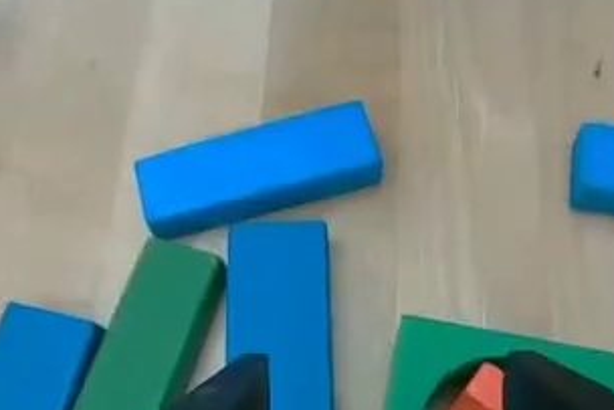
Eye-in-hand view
If a marble started at the green block at (166, 310) and rolled straight toward the right edge of the photo, would it cross the photo's centre line? yes
If objects were handed over in order from the top of the image to the bottom, which of the green block at (166, 310) or the blue block at (287, 162) would be handed over last? the green block
Suppose the image is mirrored top-to-bottom; is the blue block at (287, 162) then positioned lower in it than the green block at (166, 310)? yes
If the green block at (166, 310) gets towed away from the middle of the image, which side goes first, left or right? left
